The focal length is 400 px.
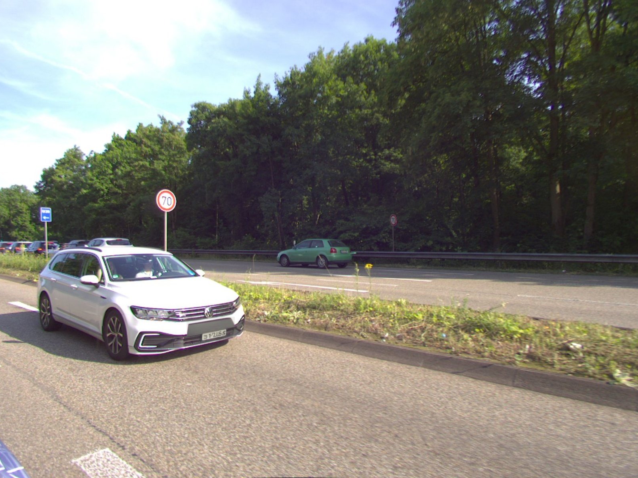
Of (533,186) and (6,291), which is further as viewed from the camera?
(533,186)

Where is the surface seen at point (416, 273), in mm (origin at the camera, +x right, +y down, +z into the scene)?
(3806, 1338, 15899)

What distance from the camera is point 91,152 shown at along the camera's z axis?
212ft

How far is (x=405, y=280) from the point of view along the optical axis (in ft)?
42.5

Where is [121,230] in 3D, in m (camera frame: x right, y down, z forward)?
(-25.38, -1.10, 49.78)

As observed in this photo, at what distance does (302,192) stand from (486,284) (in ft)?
51.9

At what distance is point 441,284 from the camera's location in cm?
1120

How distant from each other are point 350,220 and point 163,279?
797 inches

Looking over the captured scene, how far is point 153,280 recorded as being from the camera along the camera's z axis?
6083 mm

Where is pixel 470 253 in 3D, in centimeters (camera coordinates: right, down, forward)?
(817, 75, 2206)

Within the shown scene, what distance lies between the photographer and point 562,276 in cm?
1427

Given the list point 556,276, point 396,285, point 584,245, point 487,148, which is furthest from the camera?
point 487,148

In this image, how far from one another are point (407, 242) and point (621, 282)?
42.8 ft

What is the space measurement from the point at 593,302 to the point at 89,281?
9.09 m

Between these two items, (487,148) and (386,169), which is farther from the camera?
(386,169)

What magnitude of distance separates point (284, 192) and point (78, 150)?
163 ft

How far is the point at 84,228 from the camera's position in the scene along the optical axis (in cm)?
5731

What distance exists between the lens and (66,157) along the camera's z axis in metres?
59.4

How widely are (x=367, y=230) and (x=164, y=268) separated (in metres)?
19.2

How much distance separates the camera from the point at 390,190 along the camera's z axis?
1446 inches

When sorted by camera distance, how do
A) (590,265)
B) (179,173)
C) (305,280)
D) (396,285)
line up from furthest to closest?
(179,173), (590,265), (305,280), (396,285)

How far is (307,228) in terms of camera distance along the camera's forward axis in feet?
89.5

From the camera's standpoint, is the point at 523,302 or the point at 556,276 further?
the point at 556,276
